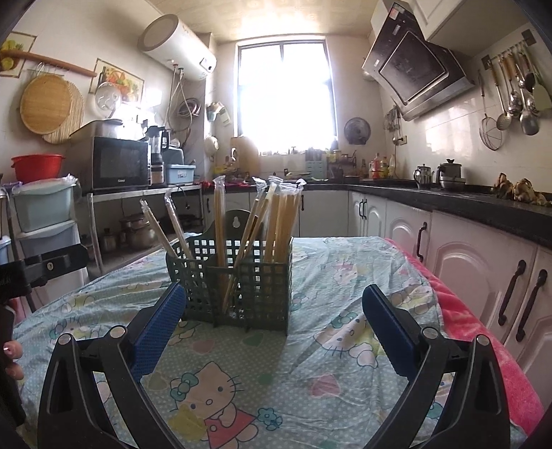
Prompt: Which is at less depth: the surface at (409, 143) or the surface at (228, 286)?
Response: The surface at (228, 286) sits closer.

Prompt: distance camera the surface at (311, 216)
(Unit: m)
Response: Approximately 1.78 metres.

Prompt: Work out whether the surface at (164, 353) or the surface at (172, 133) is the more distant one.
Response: The surface at (172, 133) is deeper.

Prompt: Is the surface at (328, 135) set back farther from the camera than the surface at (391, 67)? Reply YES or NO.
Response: YES

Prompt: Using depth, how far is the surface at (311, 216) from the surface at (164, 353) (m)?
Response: It comes to 1.63 metres.

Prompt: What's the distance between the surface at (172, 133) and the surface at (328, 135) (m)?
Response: Best guess: 1.63 metres.

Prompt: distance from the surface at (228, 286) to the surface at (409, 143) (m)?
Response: The distance is about 1.90 metres.

